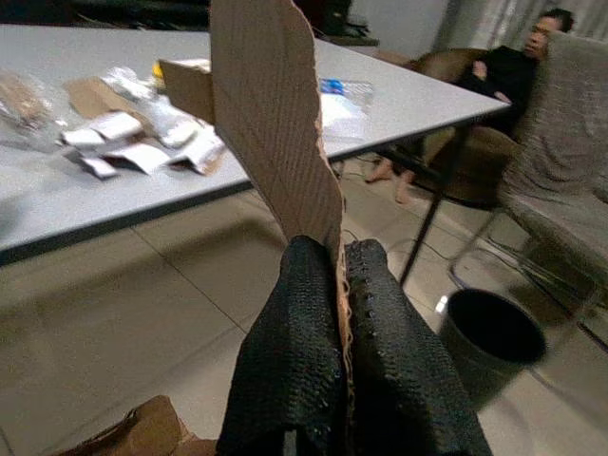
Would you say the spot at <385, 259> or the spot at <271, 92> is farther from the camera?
The spot at <271, 92>.
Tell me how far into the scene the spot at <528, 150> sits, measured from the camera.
113.9 centimetres.
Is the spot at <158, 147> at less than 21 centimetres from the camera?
No.
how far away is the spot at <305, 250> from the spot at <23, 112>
38.4 centimetres.
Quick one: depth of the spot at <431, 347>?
6.1 centimetres.
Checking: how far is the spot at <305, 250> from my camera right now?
8.4 centimetres.
